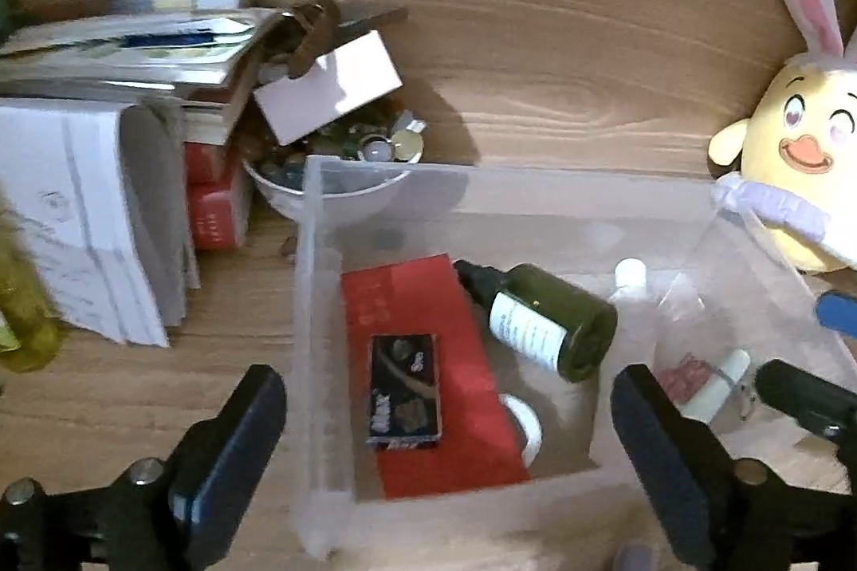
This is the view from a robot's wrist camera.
Prompt: Could you tell me the width of the small dark box? (in inches) Use a full sentence.
Response: To fit around the small dark box, the fingers should spread 1.1 inches.

Prompt: From the camera, how far is the red packet? (in inches) Use a full sentence.
Response: The red packet lies at roughly 7.3 inches from the camera.

